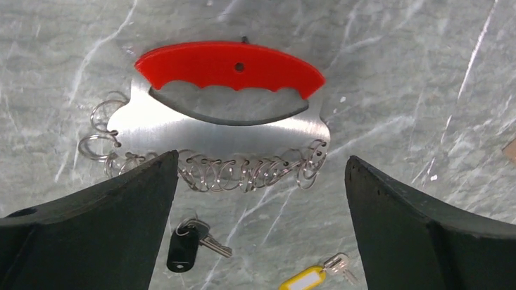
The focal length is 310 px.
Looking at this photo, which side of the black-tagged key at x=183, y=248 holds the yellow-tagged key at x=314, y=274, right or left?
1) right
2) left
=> 1) right
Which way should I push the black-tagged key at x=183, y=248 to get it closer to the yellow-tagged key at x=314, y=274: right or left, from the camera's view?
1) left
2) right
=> 2) right
